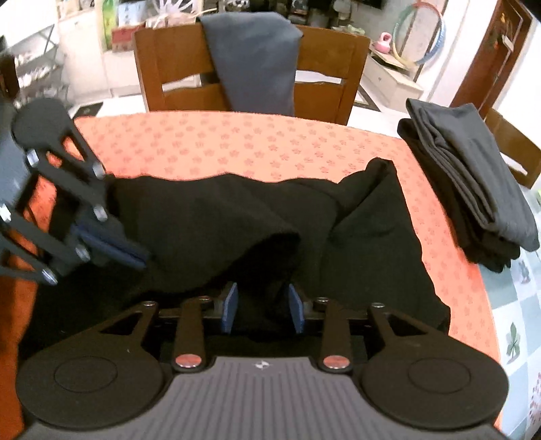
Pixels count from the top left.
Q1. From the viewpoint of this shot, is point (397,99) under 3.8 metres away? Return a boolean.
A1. True

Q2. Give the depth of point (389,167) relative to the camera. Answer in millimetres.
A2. 239 millimetres

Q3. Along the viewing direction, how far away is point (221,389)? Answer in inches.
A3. 1.9 inches

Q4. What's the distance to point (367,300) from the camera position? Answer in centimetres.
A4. 18.8 centimetres

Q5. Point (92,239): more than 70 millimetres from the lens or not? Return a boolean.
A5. True

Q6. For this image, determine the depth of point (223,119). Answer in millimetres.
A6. 320 millimetres

